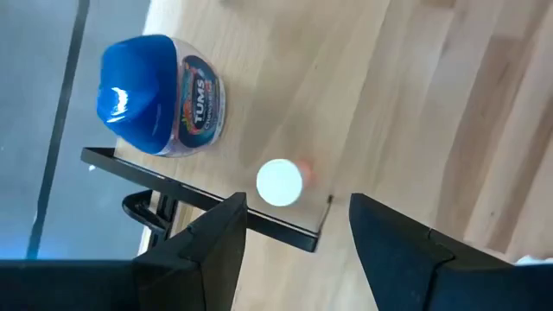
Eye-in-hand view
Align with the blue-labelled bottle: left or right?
Left

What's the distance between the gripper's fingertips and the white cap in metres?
0.049 m

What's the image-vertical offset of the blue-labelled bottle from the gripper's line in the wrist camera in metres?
Up: 0.030 m

